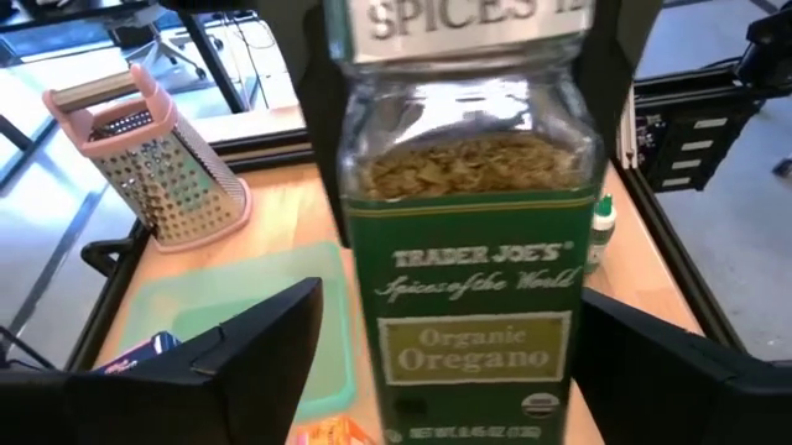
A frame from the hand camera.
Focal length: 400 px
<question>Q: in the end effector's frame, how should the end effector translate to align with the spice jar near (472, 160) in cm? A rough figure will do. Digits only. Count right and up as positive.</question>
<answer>(0, 4)</answer>
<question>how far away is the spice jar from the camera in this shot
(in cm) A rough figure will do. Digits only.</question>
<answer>6</answer>
